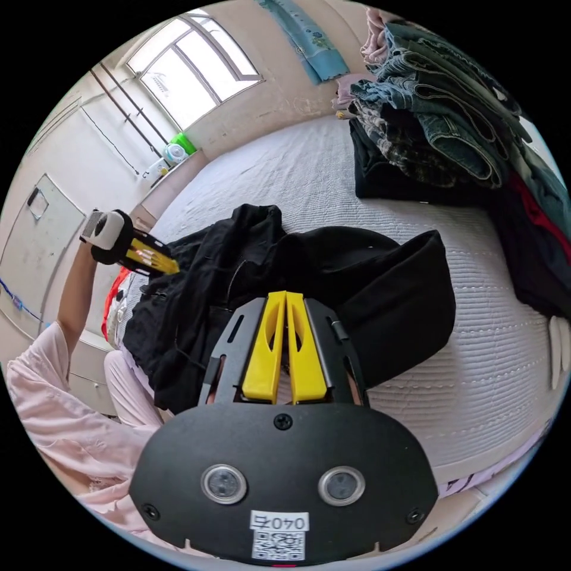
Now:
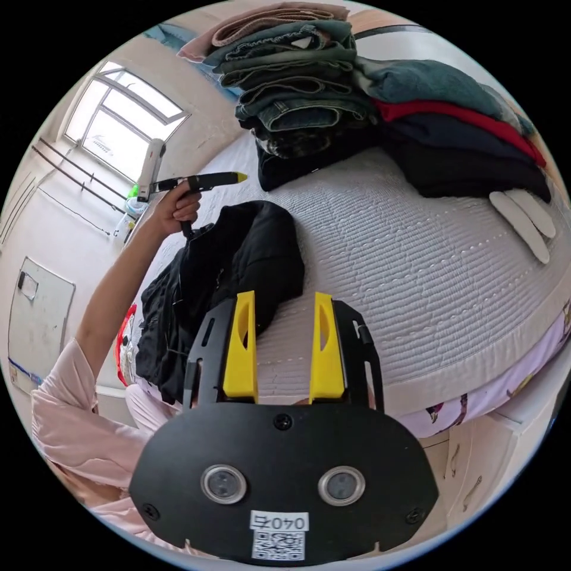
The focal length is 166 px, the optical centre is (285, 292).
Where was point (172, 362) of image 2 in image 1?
[179, 368]
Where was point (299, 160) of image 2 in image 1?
[415, 184]
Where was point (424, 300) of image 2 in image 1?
[491, 402]
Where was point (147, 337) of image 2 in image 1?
[147, 309]
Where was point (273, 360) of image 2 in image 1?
hidden
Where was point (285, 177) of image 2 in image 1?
[386, 192]
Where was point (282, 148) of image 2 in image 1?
[408, 162]
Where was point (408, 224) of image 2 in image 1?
[503, 324]
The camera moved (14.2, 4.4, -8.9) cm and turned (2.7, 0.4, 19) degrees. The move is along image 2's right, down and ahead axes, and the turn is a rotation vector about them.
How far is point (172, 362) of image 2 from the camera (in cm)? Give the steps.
Same point in image 1: (179, 368)
Lens distortion: too large to triangulate
Depth by eye ≈ 35.1 cm
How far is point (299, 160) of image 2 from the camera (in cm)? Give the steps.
Same point in image 1: (415, 184)
Lens distortion: too large to triangulate
Depth by eye ≈ 33.6 cm
